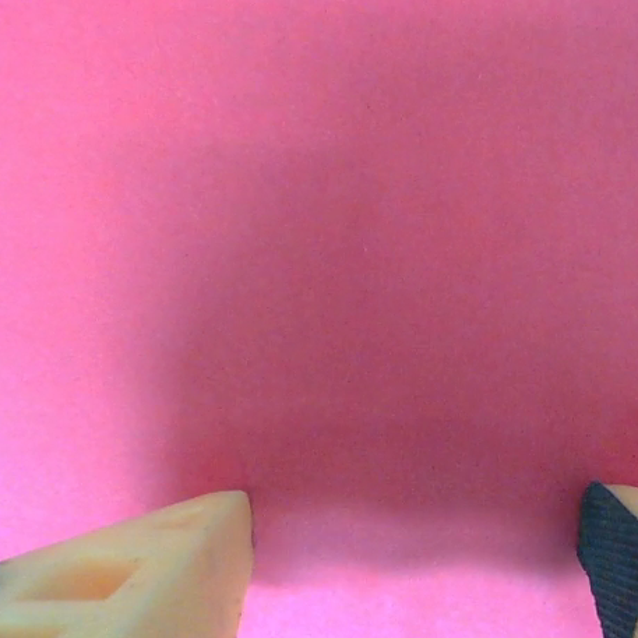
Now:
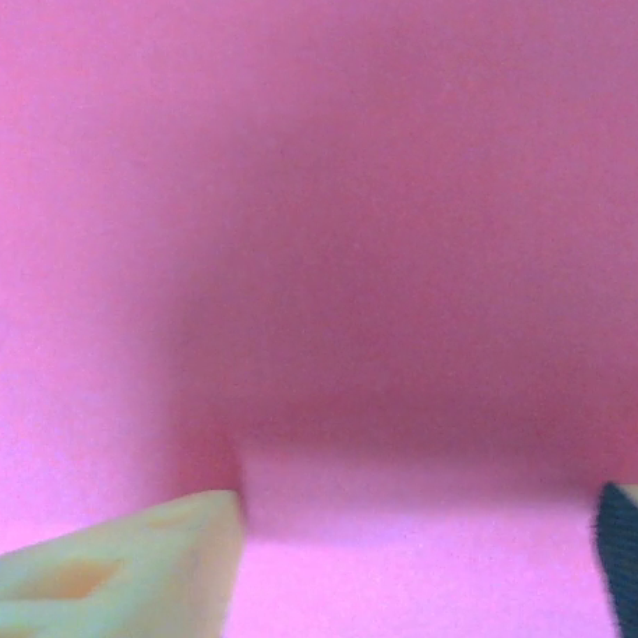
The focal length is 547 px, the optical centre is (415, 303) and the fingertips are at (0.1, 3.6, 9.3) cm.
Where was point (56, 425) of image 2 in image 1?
[60, 437]
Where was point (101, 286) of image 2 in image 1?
[110, 298]
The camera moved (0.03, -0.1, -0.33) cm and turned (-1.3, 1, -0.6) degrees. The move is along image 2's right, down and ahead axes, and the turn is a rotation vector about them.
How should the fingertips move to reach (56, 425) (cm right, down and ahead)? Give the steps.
Match in image 1: (60, 437)
Lens distortion: small, but the point shifts too little to triangulate reliably
Depth by eye: about 9.7 cm
Right of the camera = (x - centre x) * depth / focal length = (56 - 415) * 9.7 / 547 = -6.4 cm
Down from the camera = (y - centre y) * depth / focal length = (425 - 303) * 9.7 / 547 = 2.2 cm
From the fingertips = (right, down, depth) - fingertips = (-6.4, 2.2, 9.7) - (0.1, 3.6, 9.3) = (-6.5, -1.4, 0.4) cm
Between the fingers? no
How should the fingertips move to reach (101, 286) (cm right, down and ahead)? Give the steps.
Match in image 1: (110, 298)
Lens distortion: small
Corrected for the turn = (110, 298) rotated by (1.3, -1, 0.6) degrees = (97, 282)
Disparity in x = 97 - 101 = -4 px, too small to triangulate
Depth by eye: about 9.1 cm
Right of the camera = (x - centre x) * depth / focal length = (101 - 415) * 9.1 / 547 = -5.2 cm
Down from the camera = (y - centre y) * depth / focal length = (286 - 303) * 9.1 / 547 = -0.3 cm
From the fingertips = (right, down, depth) - fingertips = (-5.2, -0.3, 9.1) - (0.1, 3.6, 9.3) = (-5.3, -3.9, -0.2) cm
Between the fingers? no
